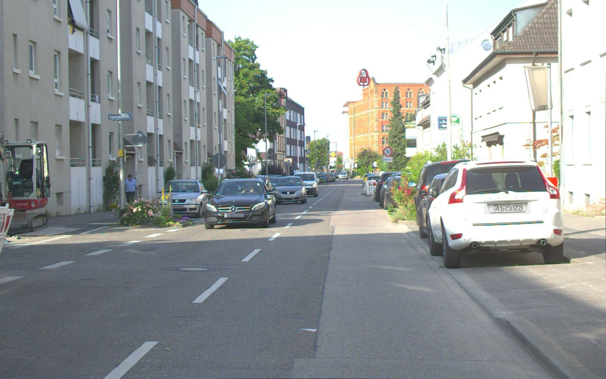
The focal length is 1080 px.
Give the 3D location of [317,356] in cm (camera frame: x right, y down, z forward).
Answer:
(13, 140, 897)

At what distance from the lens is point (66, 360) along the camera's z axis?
8.75 m

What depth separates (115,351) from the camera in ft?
30.2

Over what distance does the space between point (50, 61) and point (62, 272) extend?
2270cm

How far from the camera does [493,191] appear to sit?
16267 mm

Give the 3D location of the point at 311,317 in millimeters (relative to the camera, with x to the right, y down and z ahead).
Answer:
(114, 1376, 11378)

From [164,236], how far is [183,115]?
44281 millimetres

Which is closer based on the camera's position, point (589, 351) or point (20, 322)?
point (589, 351)

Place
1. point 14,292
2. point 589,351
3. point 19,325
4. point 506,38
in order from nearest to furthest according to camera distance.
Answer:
point 589,351, point 19,325, point 14,292, point 506,38

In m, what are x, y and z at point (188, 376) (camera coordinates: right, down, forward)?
(-0.84, 1.41, 8.07)

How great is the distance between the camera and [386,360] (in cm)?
883

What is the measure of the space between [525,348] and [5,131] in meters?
22.0

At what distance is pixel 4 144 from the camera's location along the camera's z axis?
28916 mm

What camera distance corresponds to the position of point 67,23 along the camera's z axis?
40.3m

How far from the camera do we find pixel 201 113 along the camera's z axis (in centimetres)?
7603

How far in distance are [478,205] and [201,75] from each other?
61.0 metres

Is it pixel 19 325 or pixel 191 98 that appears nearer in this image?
pixel 19 325

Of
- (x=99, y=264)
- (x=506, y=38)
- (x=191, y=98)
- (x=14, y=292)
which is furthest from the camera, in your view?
(x=191, y=98)

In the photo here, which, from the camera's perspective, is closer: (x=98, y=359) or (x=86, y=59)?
(x=98, y=359)

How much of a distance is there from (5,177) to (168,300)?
19156 mm

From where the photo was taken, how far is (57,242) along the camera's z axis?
2501 cm

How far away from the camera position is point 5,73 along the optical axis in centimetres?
3410

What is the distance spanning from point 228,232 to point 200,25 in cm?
5015
